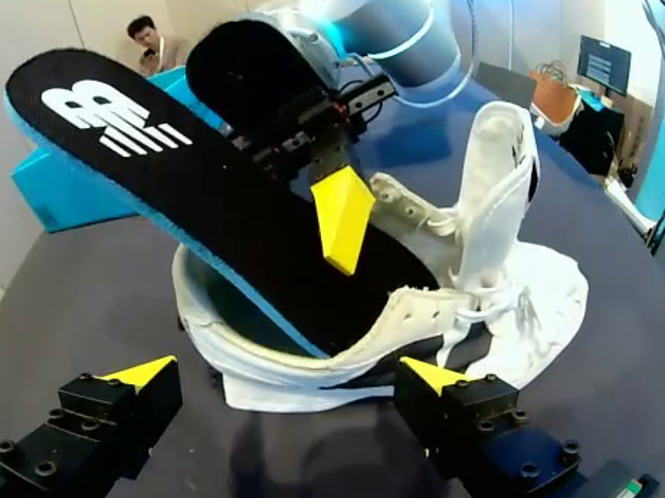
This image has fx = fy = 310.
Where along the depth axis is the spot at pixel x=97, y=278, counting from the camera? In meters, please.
~0.286 m
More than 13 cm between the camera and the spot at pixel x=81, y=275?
yes
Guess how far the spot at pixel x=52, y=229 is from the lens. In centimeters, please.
~36.4 cm
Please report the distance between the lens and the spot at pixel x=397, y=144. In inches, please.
~17.0 in
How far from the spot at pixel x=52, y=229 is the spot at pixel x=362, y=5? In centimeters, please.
~57.3 cm
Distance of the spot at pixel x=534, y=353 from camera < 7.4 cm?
no
